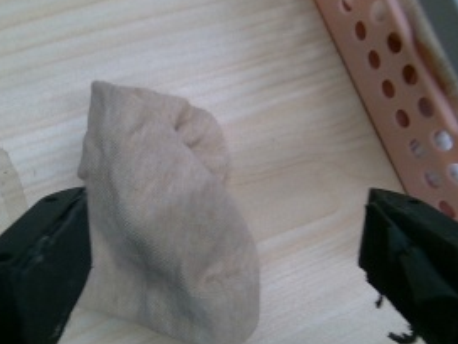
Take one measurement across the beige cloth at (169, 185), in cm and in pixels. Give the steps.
Real size: about 10.5 cm
Opposite edges: (169, 96), (169, 334)
Size in pixels = 334 - 96 = 238 px
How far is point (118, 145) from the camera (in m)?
0.14
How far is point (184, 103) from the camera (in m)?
0.18
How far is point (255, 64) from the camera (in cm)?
18.6
